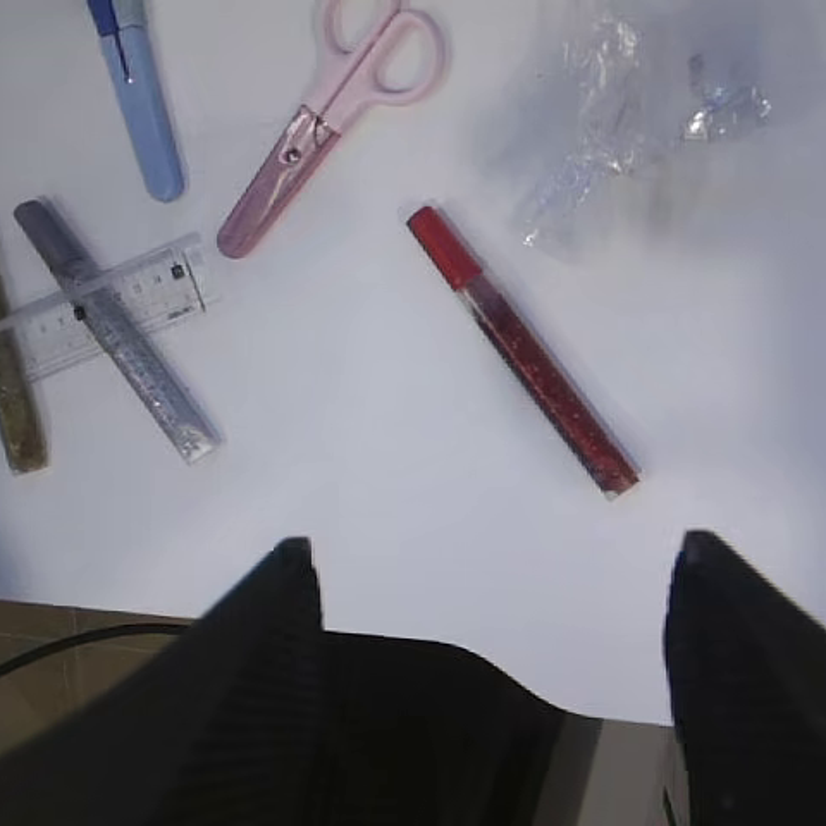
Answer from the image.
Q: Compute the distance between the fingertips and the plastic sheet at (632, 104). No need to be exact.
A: It measures 9 inches.
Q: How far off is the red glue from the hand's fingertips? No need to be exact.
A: It's 8 inches.
